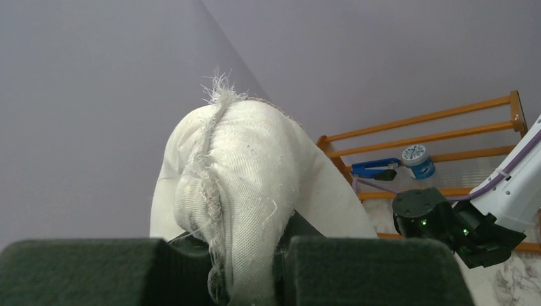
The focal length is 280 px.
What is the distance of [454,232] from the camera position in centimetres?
39.3

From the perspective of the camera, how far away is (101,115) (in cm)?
56.2

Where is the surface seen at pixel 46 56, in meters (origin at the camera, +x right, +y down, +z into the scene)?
(-0.422, -0.185, 0.506)

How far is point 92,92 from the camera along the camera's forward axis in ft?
1.828

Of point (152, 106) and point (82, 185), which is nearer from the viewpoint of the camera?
point (82, 185)

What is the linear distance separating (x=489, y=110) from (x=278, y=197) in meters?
0.711

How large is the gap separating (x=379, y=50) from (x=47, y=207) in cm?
80.8

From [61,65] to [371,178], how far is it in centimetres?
82.5

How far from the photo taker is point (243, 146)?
9.7 centimetres

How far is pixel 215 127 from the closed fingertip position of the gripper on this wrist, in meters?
0.055

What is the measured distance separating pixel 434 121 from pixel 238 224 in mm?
739

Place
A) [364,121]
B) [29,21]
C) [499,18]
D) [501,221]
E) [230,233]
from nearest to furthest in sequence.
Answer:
[230,233], [501,221], [29,21], [499,18], [364,121]

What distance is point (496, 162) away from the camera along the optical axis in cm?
65.7

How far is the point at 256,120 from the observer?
4.34 inches

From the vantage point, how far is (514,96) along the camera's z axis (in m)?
0.550

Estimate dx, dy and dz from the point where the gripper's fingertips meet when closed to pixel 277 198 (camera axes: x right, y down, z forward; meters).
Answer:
(0.009, -0.005, -0.061)

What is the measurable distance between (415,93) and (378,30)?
0.203 meters

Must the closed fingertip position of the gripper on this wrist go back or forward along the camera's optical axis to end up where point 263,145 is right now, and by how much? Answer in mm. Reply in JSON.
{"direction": "back", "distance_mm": 49}

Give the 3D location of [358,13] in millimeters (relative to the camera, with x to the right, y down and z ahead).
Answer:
(212, -358, 684)

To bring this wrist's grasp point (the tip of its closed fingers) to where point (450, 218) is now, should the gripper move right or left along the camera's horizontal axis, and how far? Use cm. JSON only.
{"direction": "right", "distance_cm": 25.9}

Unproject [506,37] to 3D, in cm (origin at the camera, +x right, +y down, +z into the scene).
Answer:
(51.1, -26.1, 59.8)

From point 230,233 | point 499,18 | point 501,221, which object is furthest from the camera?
point 499,18

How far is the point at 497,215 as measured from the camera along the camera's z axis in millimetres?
369

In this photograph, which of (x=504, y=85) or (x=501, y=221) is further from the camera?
(x=504, y=85)

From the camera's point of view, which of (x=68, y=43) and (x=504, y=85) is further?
(x=504, y=85)

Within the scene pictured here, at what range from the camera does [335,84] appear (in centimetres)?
84.2

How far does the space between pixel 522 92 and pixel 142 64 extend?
0.908 metres
